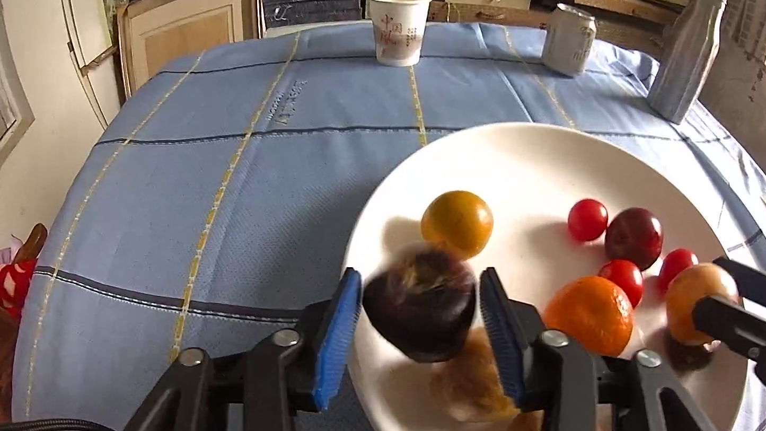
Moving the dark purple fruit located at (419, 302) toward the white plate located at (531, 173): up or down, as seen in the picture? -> up
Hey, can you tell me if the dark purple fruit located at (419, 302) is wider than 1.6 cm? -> yes
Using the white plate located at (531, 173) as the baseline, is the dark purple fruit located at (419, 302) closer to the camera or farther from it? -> closer
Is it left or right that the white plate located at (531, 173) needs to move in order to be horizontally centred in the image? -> left
